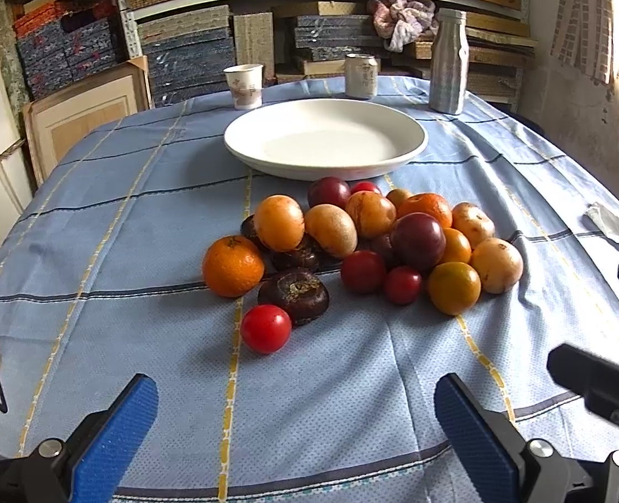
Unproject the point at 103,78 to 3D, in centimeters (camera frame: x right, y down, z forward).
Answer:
(-86.7, -77.5, 112.3)

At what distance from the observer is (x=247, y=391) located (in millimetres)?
185

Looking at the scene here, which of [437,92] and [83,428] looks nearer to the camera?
[83,428]

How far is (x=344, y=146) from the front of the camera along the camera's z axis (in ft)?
1.42

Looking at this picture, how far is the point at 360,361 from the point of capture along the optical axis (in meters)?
0.20

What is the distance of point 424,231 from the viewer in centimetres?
22.0

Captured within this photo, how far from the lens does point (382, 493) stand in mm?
125

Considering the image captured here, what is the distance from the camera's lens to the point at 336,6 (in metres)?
1.23

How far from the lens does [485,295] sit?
23.6 centimetres

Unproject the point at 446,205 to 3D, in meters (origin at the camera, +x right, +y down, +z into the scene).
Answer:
(0.117, -0.040, 0.270)

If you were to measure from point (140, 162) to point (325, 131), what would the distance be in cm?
28.2

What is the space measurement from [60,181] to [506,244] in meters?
0.60

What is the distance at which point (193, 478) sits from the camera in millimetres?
138

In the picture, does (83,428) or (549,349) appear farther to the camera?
(549,349)

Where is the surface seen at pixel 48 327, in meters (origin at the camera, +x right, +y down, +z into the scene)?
(-0.229, 0.061, 0.226)

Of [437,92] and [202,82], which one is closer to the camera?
[437,92]

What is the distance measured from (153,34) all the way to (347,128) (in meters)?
1.23

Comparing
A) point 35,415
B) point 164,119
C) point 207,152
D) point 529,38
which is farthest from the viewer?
point 529,38

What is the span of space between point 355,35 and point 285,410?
1.56 metres

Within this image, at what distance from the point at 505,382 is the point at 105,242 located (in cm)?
37.3

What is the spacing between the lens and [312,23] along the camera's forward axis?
1232mm

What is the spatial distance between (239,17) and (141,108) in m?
0.57

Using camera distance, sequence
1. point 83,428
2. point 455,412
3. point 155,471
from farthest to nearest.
point 155,471, point 455,412, point 83,428
